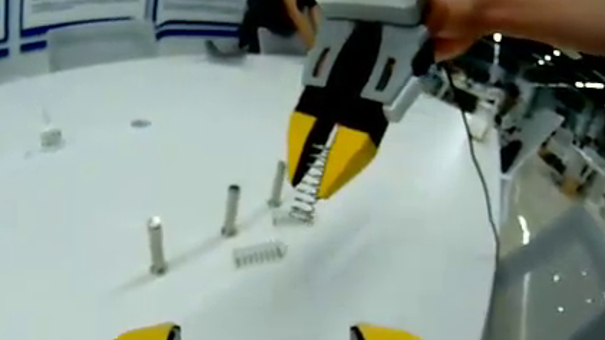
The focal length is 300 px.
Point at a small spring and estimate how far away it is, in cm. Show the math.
Position in the image: (273, 250)
Endpoints: (233, 259), (285, 248)
Apparent size = √((285 − 233)² + (259 − 248)²) = 53 px
Physical size ≈ 5.4 cm
Distance = focal length × physical size / apparent size = 300 × 5.4 / 53 = 30.6 cm
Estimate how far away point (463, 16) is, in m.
0.167
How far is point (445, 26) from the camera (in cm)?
17.0
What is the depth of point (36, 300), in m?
0.193
